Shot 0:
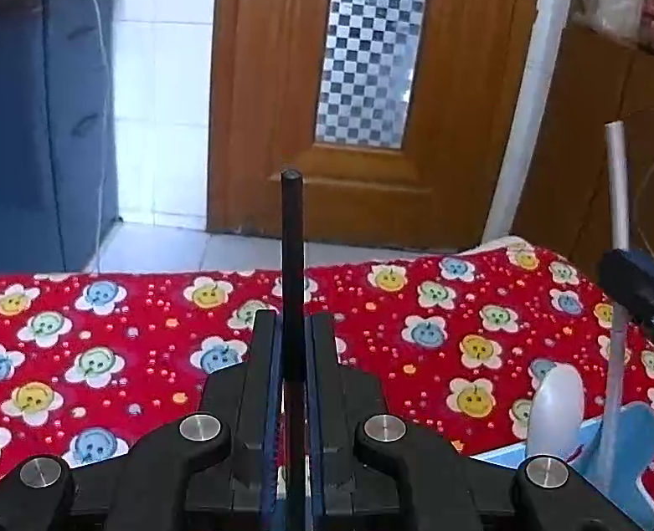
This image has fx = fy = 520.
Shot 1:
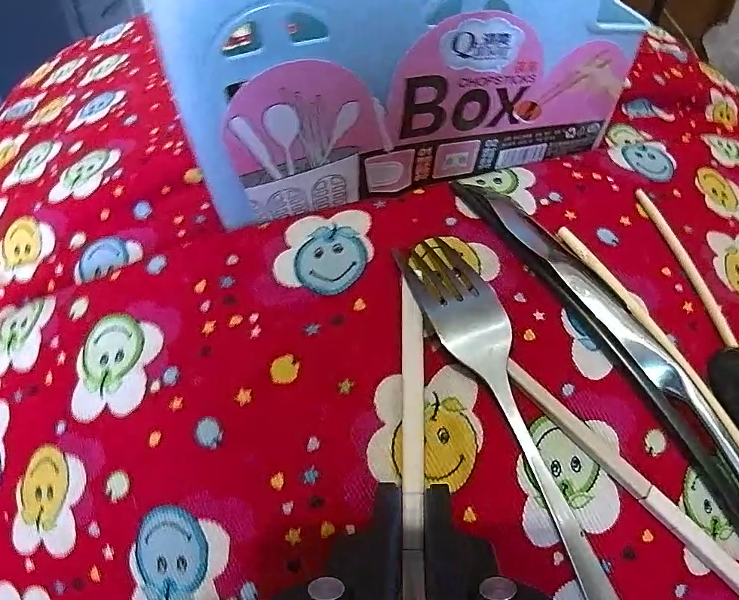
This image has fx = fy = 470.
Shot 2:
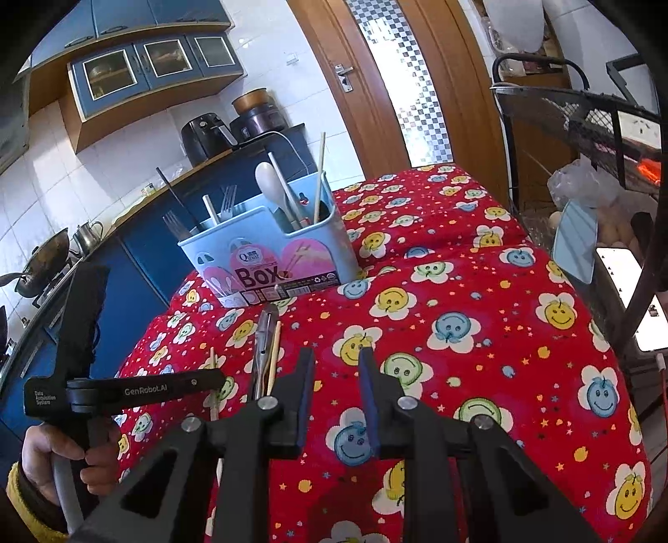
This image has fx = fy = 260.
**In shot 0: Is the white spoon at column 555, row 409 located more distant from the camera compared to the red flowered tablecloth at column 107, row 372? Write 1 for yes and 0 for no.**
0

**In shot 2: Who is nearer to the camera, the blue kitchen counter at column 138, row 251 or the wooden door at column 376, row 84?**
Pretty sure it's the blue kitchen counter.

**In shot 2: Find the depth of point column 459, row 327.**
0.167 meters.

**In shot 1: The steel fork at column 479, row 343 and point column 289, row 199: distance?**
I'd say 0.089 meters.

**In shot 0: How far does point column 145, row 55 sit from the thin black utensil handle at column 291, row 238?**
About 1.380 meters.

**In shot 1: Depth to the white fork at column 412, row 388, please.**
Somewhere near 0.134 meters.

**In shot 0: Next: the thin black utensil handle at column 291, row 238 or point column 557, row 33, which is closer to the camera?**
The thin black utensil handle at column 291, row 238 is closer to the camera.

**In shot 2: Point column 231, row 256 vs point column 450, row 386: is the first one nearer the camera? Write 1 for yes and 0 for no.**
0

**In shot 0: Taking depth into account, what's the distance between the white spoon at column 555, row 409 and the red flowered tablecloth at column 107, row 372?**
It's about 0.274 meters.

